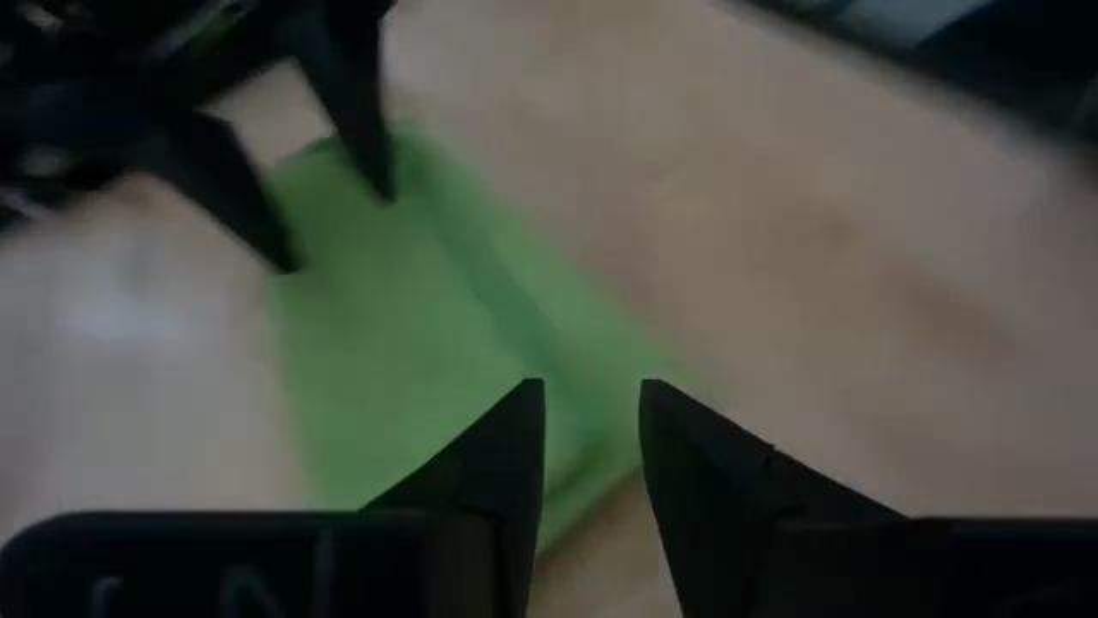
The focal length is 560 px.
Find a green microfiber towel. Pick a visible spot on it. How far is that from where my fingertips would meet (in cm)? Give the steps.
Where the fingertips would meet: pixel (605, 411), depth ~ 11.0 cm
Green microfiber towel: pixel (433, 308), depth ~ 22.1 cm
Ahead = object depth - fingertip depth = 22.1 - 11.0 = 11.1 cm
Right of the fingertips ~ -5.8 cm
Down from the fingertips ~ -2.1 cm
Straight-line distance = sqrt(ahead**2 + right**2 + down**2) = sqrt(11.1**2 + (-5.8)**2 + (-2.1)**2) = 12.7 cm
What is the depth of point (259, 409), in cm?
21.9
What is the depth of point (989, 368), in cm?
14.7
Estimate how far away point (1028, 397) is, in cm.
14.0
